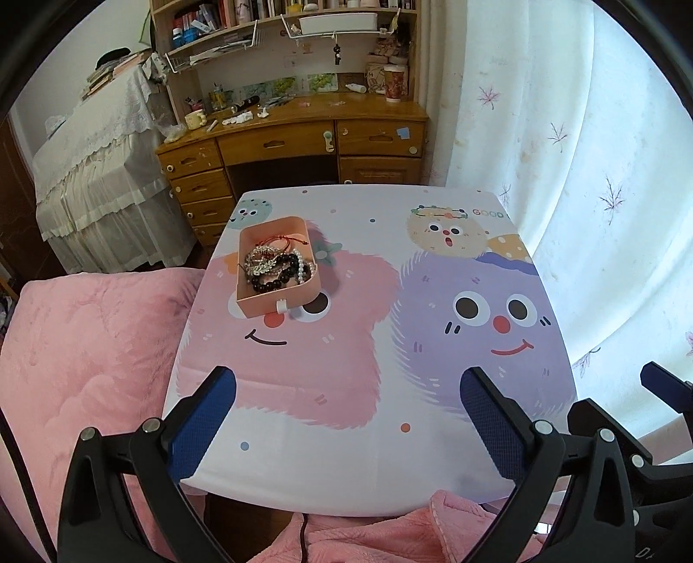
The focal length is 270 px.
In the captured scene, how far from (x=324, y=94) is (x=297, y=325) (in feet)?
4.048

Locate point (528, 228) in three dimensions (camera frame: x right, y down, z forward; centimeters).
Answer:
(39.6, -14.1, 46.7)

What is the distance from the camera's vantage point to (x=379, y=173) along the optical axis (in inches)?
39.85

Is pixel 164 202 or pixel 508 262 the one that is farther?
pixel 164 202

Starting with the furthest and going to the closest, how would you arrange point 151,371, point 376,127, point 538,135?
point 376,127 → point 151,371 → point 538,135

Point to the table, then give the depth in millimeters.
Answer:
[368,454], 290 millimeters

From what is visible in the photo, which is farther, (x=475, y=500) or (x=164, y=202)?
(x=164, y=202)

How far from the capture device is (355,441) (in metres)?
0.302

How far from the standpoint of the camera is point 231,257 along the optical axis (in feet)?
1.640

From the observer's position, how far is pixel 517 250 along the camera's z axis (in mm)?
475

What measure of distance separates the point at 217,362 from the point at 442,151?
850 mm

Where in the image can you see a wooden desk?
(294,143)

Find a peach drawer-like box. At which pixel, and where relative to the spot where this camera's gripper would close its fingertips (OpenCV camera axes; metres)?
(277, 303), offset (-0.102, -0.020, 0.264)

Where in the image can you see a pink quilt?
(86, 368)

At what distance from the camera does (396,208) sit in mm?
562

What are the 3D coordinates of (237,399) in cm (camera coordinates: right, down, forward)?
(-15.4, 15.1, 33.9)

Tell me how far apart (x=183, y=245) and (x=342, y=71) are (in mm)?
1310

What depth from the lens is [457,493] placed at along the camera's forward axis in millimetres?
246

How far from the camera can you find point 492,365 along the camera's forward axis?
344mm

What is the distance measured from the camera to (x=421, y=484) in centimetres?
26.1

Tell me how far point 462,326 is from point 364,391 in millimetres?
181

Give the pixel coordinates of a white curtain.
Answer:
(584, 173)
